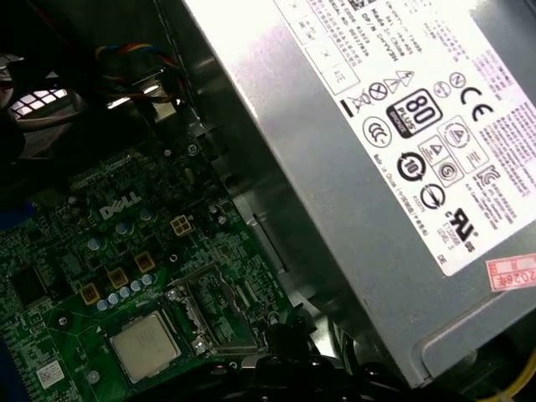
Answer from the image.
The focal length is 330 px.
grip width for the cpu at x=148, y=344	0.033 m
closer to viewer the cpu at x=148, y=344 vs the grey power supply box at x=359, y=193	the grey power supply box
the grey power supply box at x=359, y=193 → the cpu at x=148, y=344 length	0.173 m
